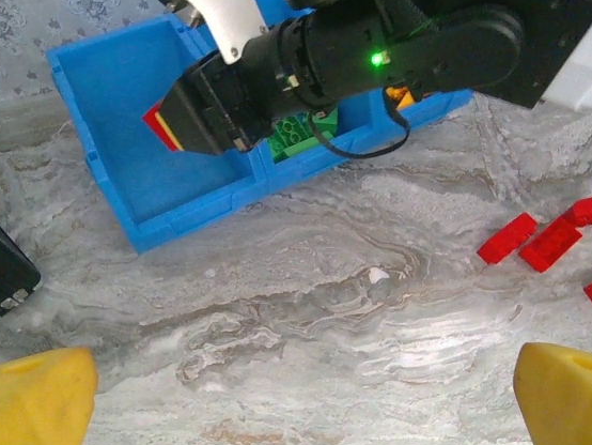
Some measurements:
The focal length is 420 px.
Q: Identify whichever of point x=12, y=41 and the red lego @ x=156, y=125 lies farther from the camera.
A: point x=12, y=41
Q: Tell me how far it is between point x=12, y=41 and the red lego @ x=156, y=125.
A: roughly 368 millimetres
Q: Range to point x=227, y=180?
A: roughly 506 millimetres
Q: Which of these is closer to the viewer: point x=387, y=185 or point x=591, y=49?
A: point x=591, y=49
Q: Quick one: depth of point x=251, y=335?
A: roughly 420 millimetres
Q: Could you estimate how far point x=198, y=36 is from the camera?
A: roughly 474 millimetres
